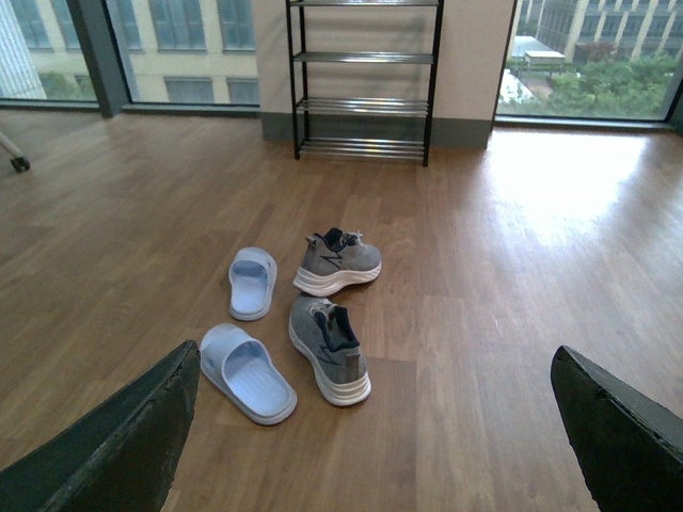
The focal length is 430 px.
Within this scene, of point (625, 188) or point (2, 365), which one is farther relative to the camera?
point (625, 188)

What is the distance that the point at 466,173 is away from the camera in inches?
59.88

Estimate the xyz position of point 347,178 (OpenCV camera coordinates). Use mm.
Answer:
(19, -284, 1470)

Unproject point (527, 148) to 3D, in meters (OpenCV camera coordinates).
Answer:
(0.766, -0.462, 1.742)

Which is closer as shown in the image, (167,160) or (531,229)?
(531,229)

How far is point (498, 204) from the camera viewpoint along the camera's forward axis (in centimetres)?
130.6

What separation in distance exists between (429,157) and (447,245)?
0.68m

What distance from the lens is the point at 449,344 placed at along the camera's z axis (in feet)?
2.60

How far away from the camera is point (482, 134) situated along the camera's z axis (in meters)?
1.67

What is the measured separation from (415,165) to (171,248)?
0.92m

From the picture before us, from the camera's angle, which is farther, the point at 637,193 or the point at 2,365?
the point at 637,193

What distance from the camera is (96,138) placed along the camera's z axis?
1833mm

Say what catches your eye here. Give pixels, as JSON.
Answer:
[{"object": "shoe rack", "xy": [363, 80]}]

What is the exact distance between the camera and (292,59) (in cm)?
152.3

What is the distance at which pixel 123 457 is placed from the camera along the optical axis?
7.0 centimetres

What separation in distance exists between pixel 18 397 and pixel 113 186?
35.50 inches

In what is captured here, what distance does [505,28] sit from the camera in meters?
1.47

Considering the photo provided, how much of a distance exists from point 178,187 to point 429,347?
1025mm
